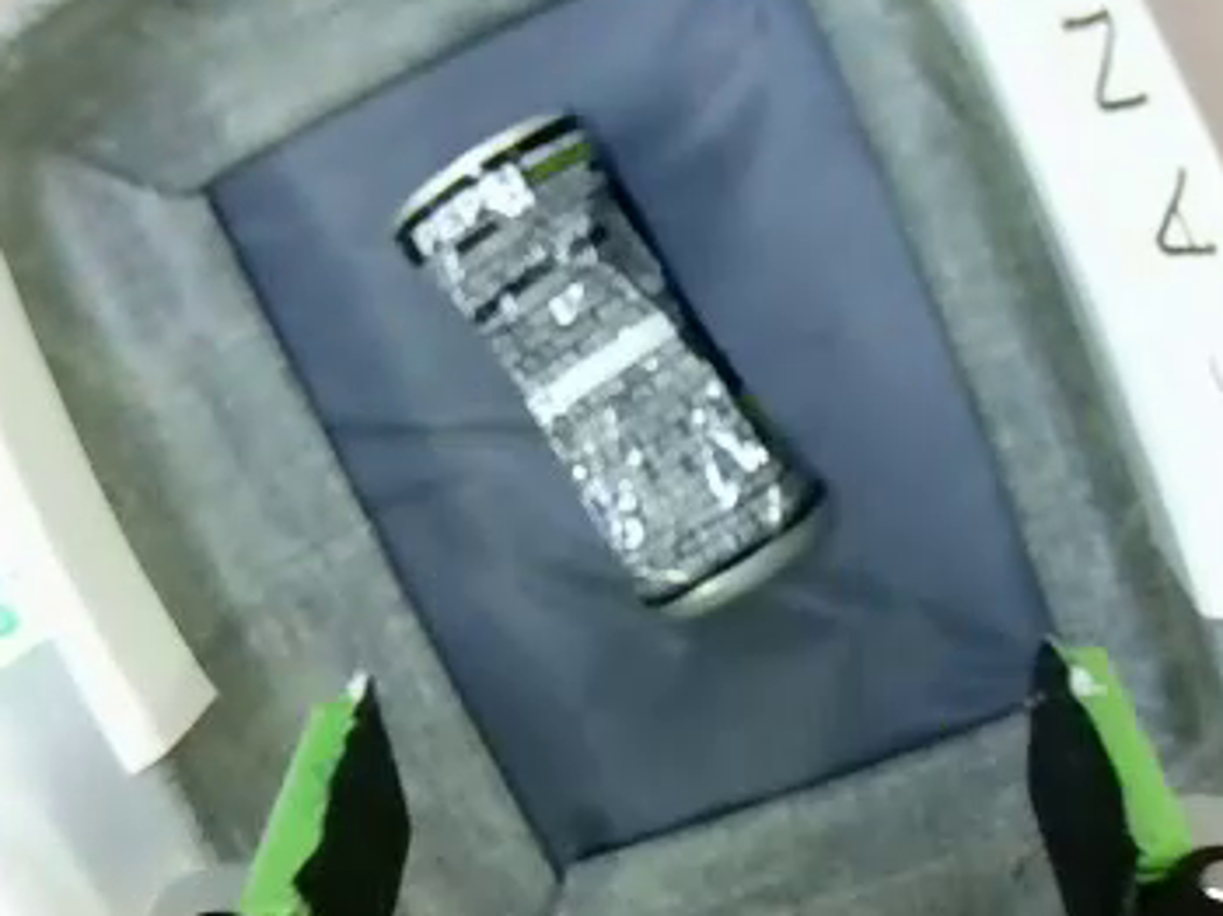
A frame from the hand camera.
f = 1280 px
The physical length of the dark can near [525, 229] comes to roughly 11 cm.
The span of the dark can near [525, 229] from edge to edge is 4 cm.
